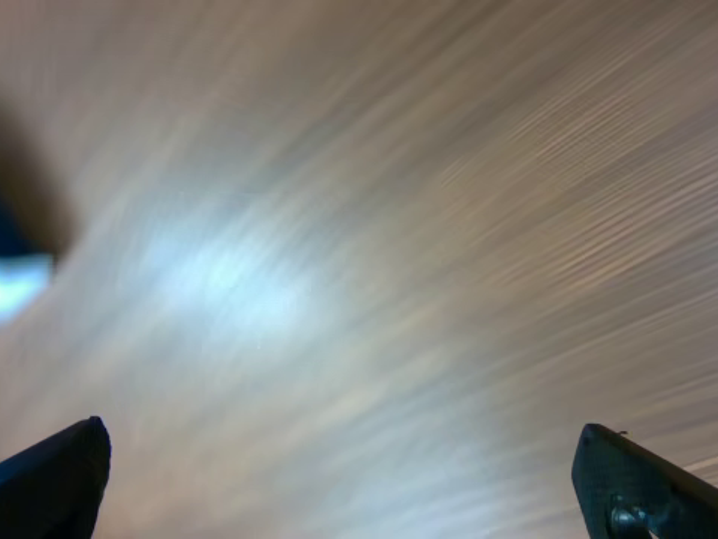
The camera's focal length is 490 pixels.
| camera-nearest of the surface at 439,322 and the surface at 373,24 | The surface at 373,24. |
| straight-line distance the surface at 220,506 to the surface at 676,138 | 406 millimeters. |
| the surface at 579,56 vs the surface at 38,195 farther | The surface at 38,195. |
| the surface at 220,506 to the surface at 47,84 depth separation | 86 millimeters. |
